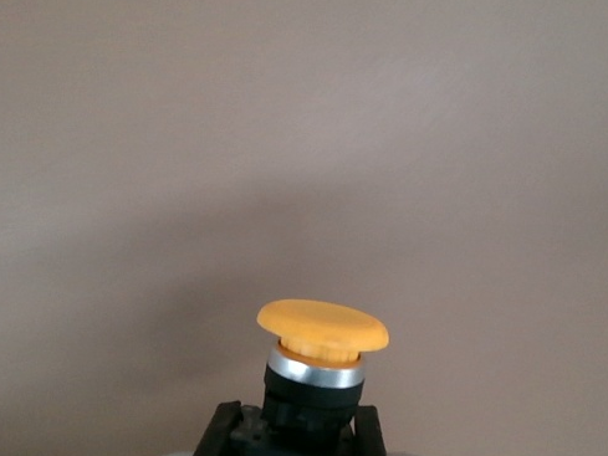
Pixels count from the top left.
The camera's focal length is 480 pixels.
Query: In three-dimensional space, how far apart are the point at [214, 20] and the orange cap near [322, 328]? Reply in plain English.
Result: The segment joining the point at [214, 20] and the orange cap near [322, 328] has a length of 12.8 in.
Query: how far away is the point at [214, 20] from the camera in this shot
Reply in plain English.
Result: In this image, the depth of the point at [214, 20] is roughly 15.3 in.
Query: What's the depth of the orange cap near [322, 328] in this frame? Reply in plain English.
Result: The distance from the camera to the orange cap near [322, 328] is 5.5 in.
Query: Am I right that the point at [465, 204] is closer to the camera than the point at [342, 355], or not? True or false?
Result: False
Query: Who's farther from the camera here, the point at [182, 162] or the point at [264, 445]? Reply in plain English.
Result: Between the point at [182, 162] and the point at [264, 445], the one lying at greater depth is the point at [182, 162].
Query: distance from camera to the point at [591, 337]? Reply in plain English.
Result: The range from the camera to the point at [591, 337] is 16.2 in.
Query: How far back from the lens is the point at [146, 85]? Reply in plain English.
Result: The range from the camera to the point at [146, 85] is 15.7 in.
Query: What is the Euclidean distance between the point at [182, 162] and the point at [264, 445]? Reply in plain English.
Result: The segment joining the point at [182, 162] and the point at [264, 445] has a length of 12.1 in.
